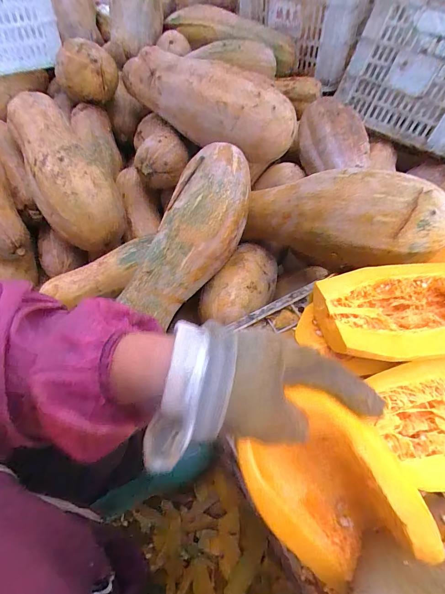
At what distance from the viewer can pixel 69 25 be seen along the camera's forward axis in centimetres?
79.8

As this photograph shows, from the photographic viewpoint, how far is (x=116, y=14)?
0.753 meters

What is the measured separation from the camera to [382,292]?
37.2 centimetres

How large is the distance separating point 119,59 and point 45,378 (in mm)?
722

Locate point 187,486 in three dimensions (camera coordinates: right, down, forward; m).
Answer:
(-0.067, 0.355, 0.587)

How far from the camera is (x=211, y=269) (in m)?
0.467

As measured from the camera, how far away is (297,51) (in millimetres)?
851

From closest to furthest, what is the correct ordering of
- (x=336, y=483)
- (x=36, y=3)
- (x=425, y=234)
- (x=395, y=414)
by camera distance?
1. (x=336, y=483)
2. (x=395, y=414)
3. (x=425, y=234)
4. (x=36, y=3)

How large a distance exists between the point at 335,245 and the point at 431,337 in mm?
174

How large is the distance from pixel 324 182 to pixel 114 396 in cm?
39.3

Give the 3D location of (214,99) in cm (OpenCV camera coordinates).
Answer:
(-1.2, -31.6, 50.2)

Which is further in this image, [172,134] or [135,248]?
[172,134]

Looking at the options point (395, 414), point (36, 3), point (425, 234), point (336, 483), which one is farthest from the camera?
point (36, 3)

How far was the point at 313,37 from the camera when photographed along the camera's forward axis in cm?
83.3

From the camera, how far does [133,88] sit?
0.636 metres

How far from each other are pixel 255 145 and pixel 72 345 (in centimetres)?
47.7

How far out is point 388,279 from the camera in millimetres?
377

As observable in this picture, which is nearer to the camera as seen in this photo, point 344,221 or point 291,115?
point 344,221

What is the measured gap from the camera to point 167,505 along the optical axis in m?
0.576

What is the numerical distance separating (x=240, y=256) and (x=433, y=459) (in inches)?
13.96

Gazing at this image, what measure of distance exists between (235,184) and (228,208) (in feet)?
0.127

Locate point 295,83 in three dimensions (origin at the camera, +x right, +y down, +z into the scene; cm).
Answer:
(19.3, -56.3, 82.5)

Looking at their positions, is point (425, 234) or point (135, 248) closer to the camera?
point (425, 234)
